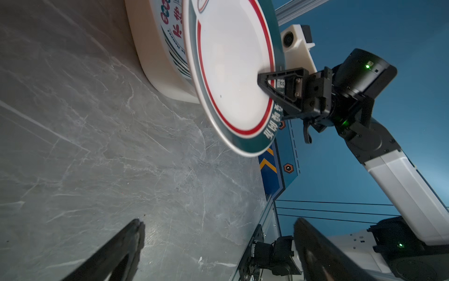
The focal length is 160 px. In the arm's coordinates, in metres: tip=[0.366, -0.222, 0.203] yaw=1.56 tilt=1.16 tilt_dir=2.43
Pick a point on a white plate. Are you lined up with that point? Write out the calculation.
White plate: pixel (233, 44)
Where the gripper would land if lowered straight down: (89, 210)
Offset right in the image ≈ 0.044 m
Offset up in the image ≈ 0.174 m
Image right, in the arm's axes = (cos(yaw), sin(yaw)) = (cos(1.56), sin(1.56)) = (0.011, 1.000)
Image up, in the arm's axes = (-sin(yaw), cos(yaw)) = (-1.000, 0.011)
Move = offset right × image right + offset up × image up = 0.044 × (0.011, 1.000) + 0.174 × (-1.000, 0.011) = (-0.174, 0.046) m
Goal = tip + move = (0.366, -0.222) + (-0.174, 0.046) = (0.192, -0.176) m
Length of the move = √((-0.174)² + 0.046²) = 0.180 m
Lined up (within 0.02 m)? 0.180 ≥ 0.02, so no
